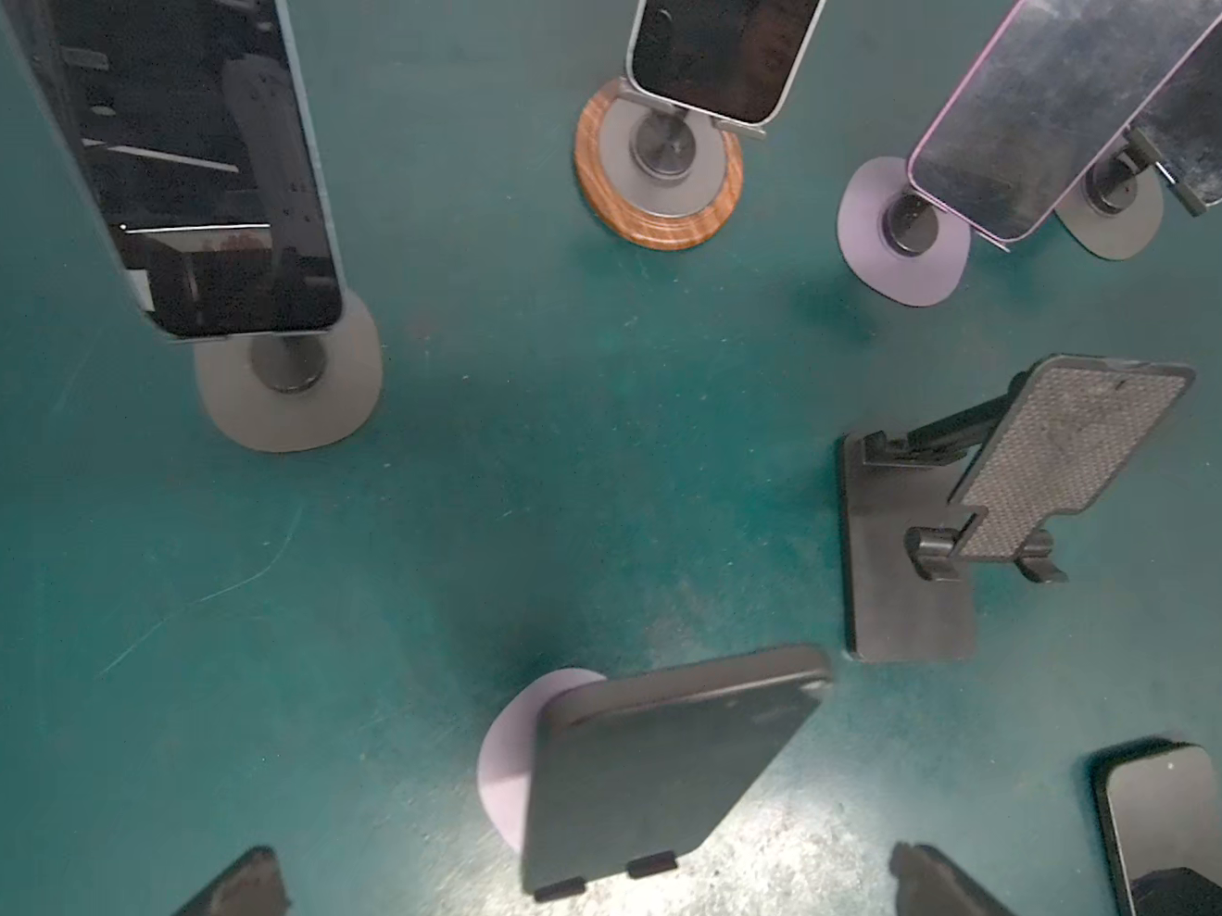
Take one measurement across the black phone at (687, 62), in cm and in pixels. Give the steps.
True span ≈ 7.1 cm
Endpoints: (627, 62), (798, 62)
Apparent span = 798 − 627 = 171 px
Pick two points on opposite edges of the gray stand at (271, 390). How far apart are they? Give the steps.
True span ≈ 8.3 cm
Endpoints: (209, 414), (380, 350)
Apparent span = √((380 − 209)² + (414 − 350)²) = 183 px
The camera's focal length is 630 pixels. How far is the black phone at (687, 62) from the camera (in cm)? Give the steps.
Distance = focal length × true span / apparent span = 630 × 7.1 / 171 = 26.2 cm
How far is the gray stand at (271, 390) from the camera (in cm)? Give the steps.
Distance = focal length × true span / apparent span = 630 × 8.3 / 183 = 28.6 cm
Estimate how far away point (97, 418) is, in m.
0.28
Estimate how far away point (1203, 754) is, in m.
0.34
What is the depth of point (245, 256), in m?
0.22
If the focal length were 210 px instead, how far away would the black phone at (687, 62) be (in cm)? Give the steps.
Distance = focal length × true span / apparent span = 210 × 7.1 / 171 = 8.7 cm
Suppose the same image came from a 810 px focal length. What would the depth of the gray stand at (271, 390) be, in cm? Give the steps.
Distance = focal length × true span / apparent span = 810 × 8.3 / 183 = 36.7 cm
